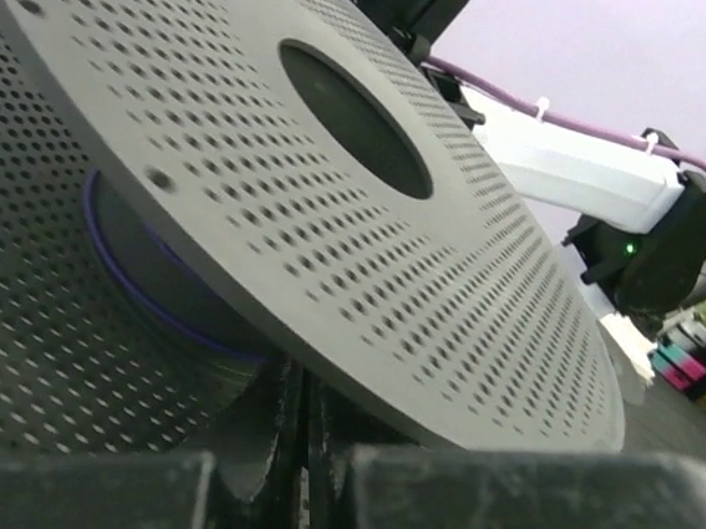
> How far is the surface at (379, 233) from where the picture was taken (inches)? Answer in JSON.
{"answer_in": 4.9}
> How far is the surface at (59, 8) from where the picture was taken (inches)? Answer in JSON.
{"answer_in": 3.5}
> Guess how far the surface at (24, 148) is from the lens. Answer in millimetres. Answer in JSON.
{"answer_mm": 159}
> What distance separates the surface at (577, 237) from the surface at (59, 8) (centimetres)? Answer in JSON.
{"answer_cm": 51.9}
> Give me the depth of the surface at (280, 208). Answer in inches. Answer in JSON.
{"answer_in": 4.0}
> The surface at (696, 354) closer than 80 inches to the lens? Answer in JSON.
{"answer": false}
